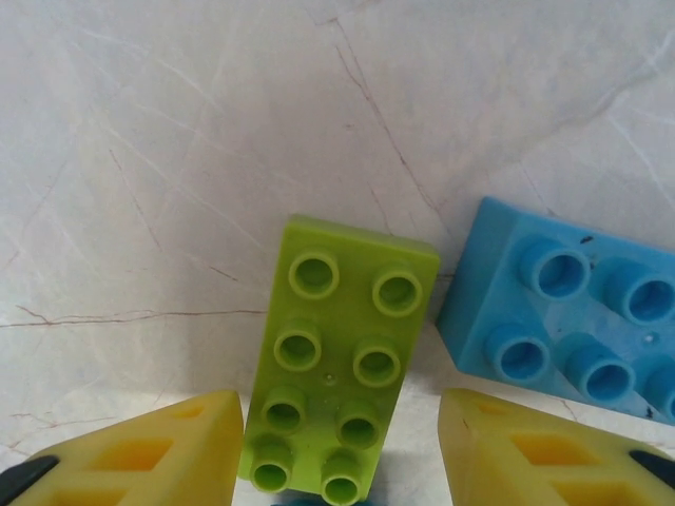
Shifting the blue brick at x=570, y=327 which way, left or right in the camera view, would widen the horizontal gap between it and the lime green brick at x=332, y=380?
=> right
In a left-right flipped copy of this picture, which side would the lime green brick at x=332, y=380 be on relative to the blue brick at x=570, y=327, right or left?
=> right
